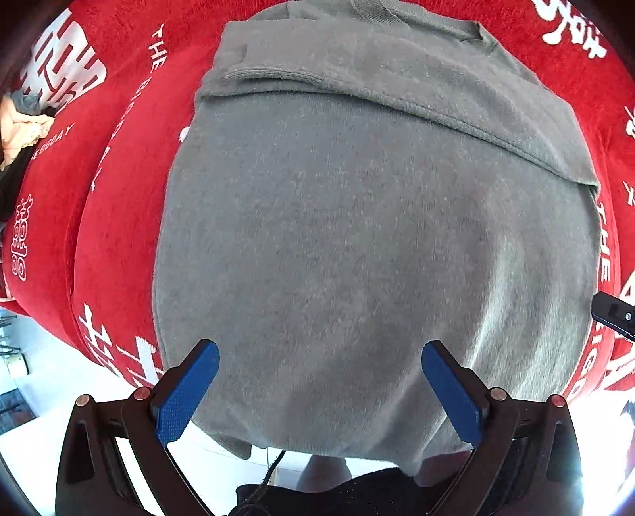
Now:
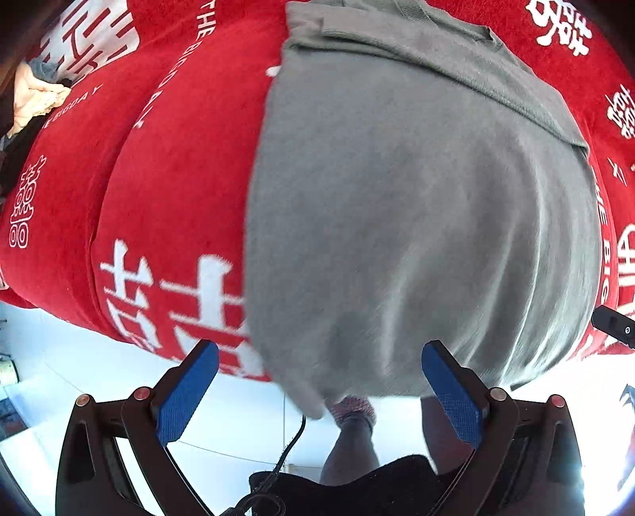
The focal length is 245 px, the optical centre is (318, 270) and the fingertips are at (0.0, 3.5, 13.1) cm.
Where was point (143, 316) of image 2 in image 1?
[111, 364]
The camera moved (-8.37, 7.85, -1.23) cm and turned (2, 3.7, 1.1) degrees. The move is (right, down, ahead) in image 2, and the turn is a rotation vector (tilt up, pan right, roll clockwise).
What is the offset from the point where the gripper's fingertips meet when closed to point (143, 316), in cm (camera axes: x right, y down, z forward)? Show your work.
Match in image 1: (111, 364)
Lens distortion: too large to triangulate
Depth ≈ 18.7 cm
Right of the camera ≈ -16.7 cm
Down from the camera ≈ 4.4 cm
From the fingertips = (right, down, depth) - fingertips = (-16.7, 4.4, 18.7) - (0.0, 3.5, 13.1) = (-16.7, 0.9, 5.6) cm
Between the fingers? no
